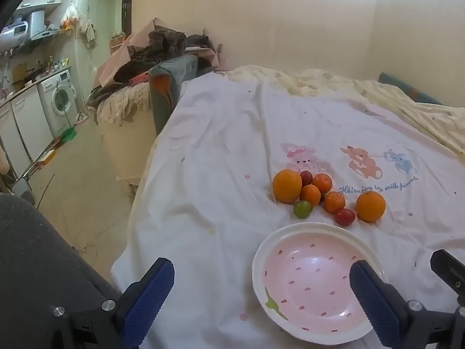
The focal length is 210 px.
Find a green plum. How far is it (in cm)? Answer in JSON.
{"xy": [302, 209], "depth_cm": 36.1}
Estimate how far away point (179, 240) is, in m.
0.277
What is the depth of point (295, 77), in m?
1.060
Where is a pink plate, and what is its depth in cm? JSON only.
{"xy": [277, 255], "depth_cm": 29.8}
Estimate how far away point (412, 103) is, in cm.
87.9
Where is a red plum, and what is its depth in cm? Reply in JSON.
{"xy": [344, 217], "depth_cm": 36.2}
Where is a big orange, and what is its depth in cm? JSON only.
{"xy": [287, 186], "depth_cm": 37.7}
